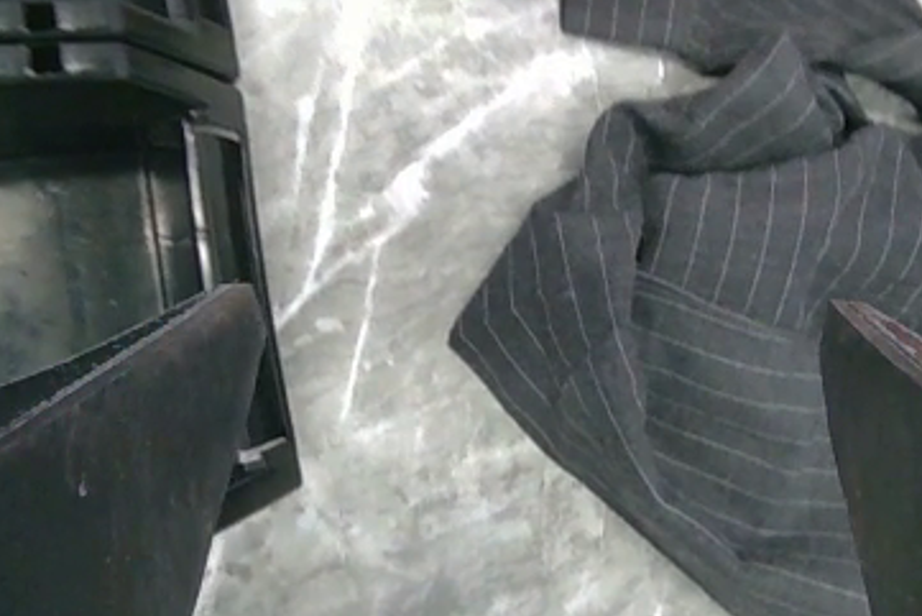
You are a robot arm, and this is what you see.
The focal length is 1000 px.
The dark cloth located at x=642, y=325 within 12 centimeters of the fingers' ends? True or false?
false

